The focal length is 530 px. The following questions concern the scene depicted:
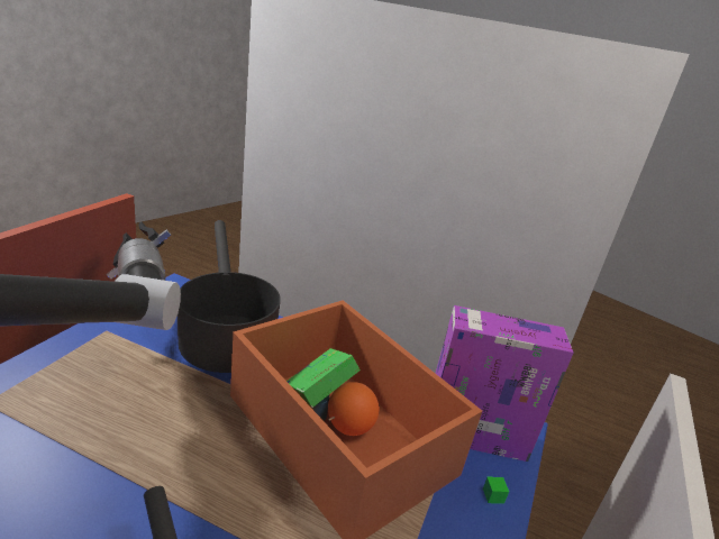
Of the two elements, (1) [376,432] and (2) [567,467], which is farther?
(2) [567,467]

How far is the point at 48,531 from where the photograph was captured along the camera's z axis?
58.2 centimetres

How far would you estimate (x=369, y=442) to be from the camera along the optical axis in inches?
29.95

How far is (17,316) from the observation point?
1.676 feet

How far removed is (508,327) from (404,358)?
15.4 cm

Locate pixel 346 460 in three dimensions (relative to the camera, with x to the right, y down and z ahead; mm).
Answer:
(-14, 212, 583)

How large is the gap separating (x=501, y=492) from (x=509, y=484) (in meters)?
0.048

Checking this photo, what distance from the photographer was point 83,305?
58.4 centimetres

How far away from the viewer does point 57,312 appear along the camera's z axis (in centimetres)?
55.4

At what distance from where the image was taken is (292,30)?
1.058m

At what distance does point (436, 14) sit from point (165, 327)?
2.303ft

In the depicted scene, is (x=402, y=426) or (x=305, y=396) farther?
(x=402, y=426)

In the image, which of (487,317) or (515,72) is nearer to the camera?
(487,317)

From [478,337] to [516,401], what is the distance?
119 millimetres

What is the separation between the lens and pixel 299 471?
67.6cm

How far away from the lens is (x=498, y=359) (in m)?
0.708

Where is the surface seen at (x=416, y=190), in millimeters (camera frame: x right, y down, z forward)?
(116, -162, 1073)
